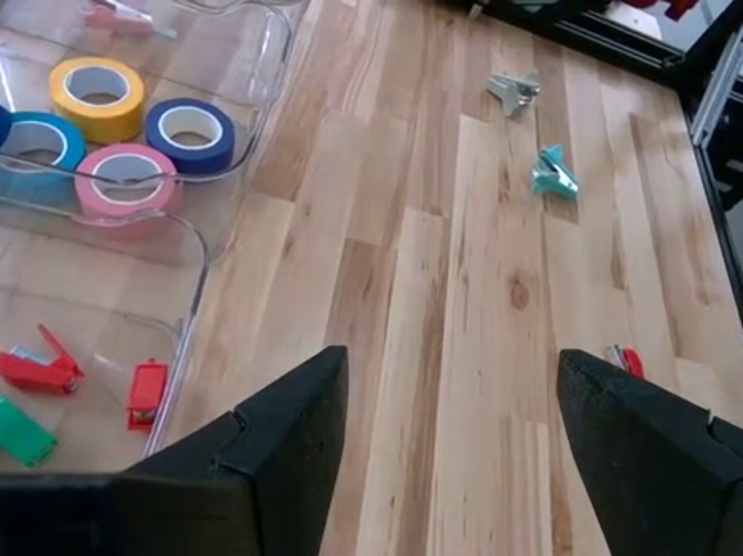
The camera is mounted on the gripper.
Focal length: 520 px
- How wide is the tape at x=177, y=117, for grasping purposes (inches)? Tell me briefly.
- To grasp the tape at x=177, y=117, the gripper must open about 2.5 inches.
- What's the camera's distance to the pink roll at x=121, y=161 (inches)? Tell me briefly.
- The pink roll at x=121, y=161 is at a depth of 13.9 inches.
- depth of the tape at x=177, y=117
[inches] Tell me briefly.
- Looking through the camera, the tape at x=177, y=117 is about 15.1 inches away.
